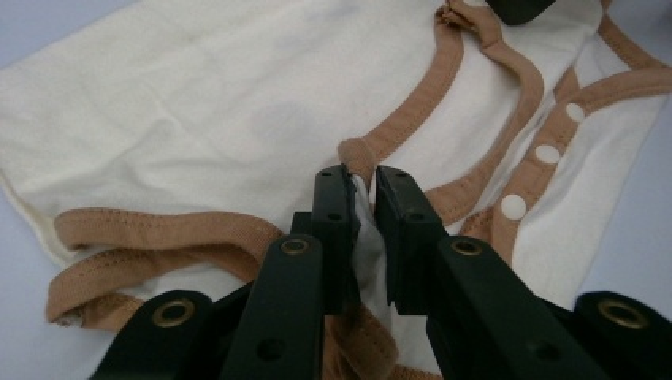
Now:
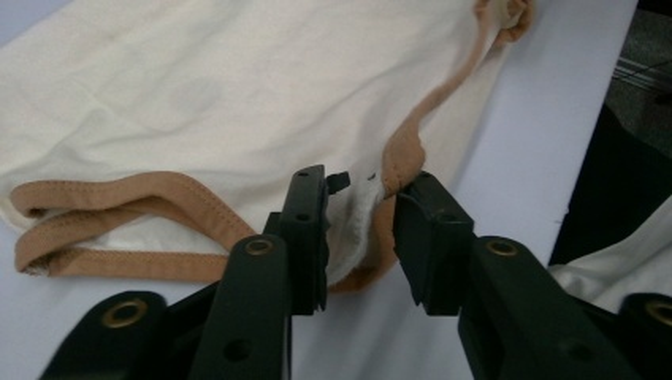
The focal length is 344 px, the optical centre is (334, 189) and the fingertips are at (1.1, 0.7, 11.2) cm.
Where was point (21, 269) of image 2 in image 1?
[52, 320]
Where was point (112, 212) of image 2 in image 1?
[168, 254]
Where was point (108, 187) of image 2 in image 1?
[169, 223]
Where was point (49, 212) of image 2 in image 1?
[96, 247]
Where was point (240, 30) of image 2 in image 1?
[336, 53]
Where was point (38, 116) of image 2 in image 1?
[99, 119]
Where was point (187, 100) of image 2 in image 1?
[270, 127]
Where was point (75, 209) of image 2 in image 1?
[127, 247]
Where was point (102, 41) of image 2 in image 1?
[179, 42]
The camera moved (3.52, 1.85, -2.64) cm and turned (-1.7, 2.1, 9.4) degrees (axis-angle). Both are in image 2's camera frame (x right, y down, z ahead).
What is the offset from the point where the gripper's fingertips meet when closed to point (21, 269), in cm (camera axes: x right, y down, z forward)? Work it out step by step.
Match in image 1: (52, 320)
Lens distortion: small
With the camera's turn undone = (52, 320) rotated by (1.7, -2.1, -9.4) degrees = (59, 358)
Parallax in y = 358 − 269 = 89 px
Pixels from centre = 358 − 189 = 169 px
Depth = (focal length × move down − pixels from centre × move ahead) ÷ parallax = (344 × 1.85 − 169 × (-2.64)) ÷ 89 = (636.4 − (-446.16)) ÷ 89 = 1082.56 ÷ 89 = 12.2 cm
Right of the camera = (x − centre x) × depth ÷ focal length = (21 − 334) × 12.2 ÷ 344 = -11.1 cm
Down from the camera = (y − centre y) × depth ÷ focal length = (269 − 189) × 12.2 ÷ 344 = 2.8 cm
From the fingertips = (right, down, depth) − fingertips = (-11.1, 2.8, 12.2) − (1.1, 0.7, 11.2) = (-12.2, 2.1, 1.0) cm
Between the fingers? no
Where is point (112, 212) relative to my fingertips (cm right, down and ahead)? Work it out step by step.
Match in image 1: (168, 254)
Lens distortion: small
With the camera's turn undone = (168, 254) rotated by (1.7, -2.1, -9.4) degrees = (166, 272)
Parallax in y = 272 − 212 = 60 px
Pixels from centre = 272 − 189 = 83 px
Depth = (focal length × move down − pixels from centre × move ahead) ÷ parallax = (344 × 1.85 − 83 × (-2.64)) ÷ 60 = (636.4 − (-219.12)) ÷ 60 = 855.52 ÷ 60 = 14.3 cm
Right of the camera = (x − centre x) × depth ÷ focal length = (112 − 334) × 14.3 ÷ 344 = -9.2 cm
Down from the camera = (y − centre y) × depth ÷ focal length = (212 − 189) × 14.3 ÷ 344 = 1.0 cm
From the fingertips = (right, down, depth) − fingertips = (-9.2, 1.0, 14.3) − (1.1, 0.7, 11.2) = (-10.3, 0.3, 3.1) cm
Between the fingers? no
